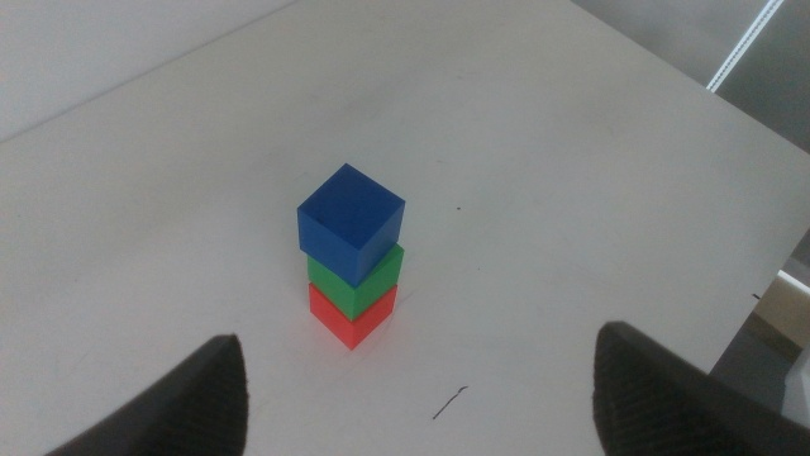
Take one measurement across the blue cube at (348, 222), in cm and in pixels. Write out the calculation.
Physical size ~ 6.7 cm
Edges: (320, 262), (376, 183)
Size in pixels = sqrt((376 - 320)**2 + (262 - 183)**2) = 97 px
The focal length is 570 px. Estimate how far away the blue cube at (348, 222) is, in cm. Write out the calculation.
Distance from the camera = focal length * physical size / size in pixels = 570 * 6.7 / 97 = 39.4 cm
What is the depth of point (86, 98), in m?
0.570
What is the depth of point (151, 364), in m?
0.472
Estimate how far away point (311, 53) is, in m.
0.694
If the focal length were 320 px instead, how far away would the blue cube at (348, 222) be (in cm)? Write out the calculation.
Distance from the camera = focal length * physical size / size in pixels = 320 * 6.7 / 97 = 22.1 cm
